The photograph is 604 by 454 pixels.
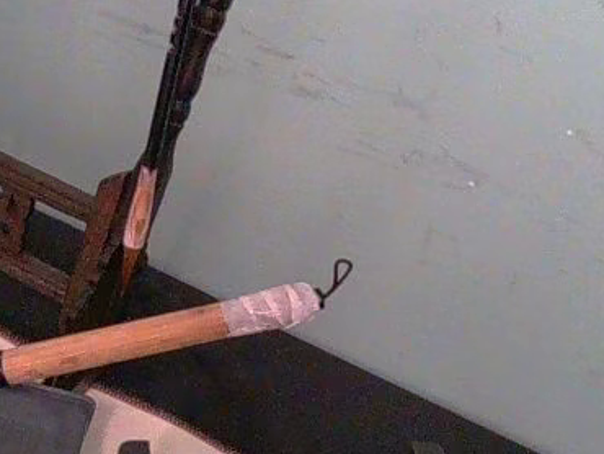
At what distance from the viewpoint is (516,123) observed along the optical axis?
40.3cm

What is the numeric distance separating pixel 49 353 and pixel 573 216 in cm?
32.5

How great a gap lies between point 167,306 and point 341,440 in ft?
0.48

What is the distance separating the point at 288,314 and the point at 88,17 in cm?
30.9

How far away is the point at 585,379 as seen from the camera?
0.44m

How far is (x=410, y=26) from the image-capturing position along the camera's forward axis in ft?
1.31

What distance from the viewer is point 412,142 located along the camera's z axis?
419mm

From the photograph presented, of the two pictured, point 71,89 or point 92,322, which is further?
point 71,89

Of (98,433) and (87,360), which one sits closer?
(87,360)

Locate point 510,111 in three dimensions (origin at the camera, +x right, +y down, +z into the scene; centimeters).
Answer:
(12.5, -6.9, 40.2)

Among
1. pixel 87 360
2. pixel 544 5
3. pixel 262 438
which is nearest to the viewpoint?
pixel 87 360

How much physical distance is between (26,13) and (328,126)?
0.23m

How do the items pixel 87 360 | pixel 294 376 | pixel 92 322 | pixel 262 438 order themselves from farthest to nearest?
pixel 294 376
pixel 262 438
pixel 92 322
pixel 87 360

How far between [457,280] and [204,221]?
181mm

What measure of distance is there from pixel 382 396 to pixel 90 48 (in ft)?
1.04

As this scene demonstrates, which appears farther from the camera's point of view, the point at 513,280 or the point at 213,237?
the point at 213,237

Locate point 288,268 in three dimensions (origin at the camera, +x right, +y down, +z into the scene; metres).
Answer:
(-0.011, 0.030, 0.463)

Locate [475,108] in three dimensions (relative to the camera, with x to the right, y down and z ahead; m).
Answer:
(0.105, -0.072, 0.405)

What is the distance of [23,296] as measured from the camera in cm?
36.9

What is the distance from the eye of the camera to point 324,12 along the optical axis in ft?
1.33

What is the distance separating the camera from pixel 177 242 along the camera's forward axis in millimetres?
474

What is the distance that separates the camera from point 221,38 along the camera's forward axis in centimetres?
42.4

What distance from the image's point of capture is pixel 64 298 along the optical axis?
306 millimetres
